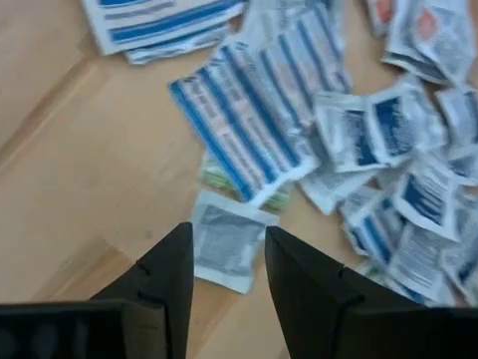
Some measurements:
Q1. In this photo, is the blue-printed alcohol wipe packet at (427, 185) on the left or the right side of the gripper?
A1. right

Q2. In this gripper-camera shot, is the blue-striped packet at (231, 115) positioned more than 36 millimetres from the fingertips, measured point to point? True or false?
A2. True.

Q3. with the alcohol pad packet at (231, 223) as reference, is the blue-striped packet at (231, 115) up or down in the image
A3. up

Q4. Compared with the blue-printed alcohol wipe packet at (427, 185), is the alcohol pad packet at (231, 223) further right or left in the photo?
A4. left

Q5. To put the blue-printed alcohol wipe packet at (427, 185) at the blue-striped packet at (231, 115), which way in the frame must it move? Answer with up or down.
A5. up

